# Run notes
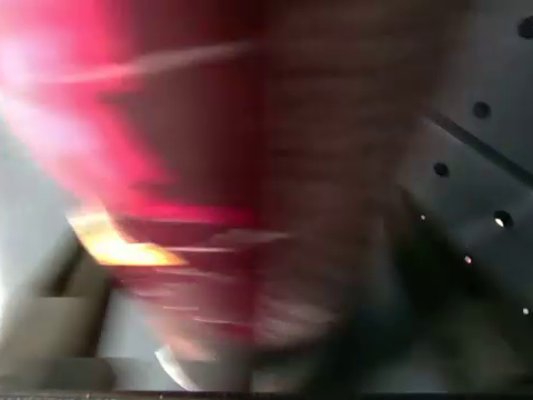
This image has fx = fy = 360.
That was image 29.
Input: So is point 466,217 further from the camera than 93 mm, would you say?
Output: Yes.
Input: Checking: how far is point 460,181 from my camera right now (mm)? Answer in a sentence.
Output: It's roughly 134 mm from the lens.
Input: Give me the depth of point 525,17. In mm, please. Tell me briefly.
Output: About 101 mm.
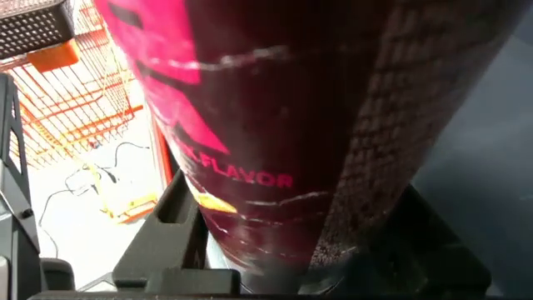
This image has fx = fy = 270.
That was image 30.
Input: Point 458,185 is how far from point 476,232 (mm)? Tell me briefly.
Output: Best guess: 29 mm.
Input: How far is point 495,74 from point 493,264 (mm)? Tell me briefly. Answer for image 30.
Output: Roughly 158 mm in a straight line.
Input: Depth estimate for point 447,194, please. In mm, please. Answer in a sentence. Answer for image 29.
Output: The camera is 140 mm from point 447,194.
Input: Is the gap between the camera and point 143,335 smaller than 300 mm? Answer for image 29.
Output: Yes.
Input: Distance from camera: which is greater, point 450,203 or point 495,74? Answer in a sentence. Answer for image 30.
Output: It's point 495,74.
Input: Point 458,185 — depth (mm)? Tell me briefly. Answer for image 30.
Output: Somewhere near 170 mm.
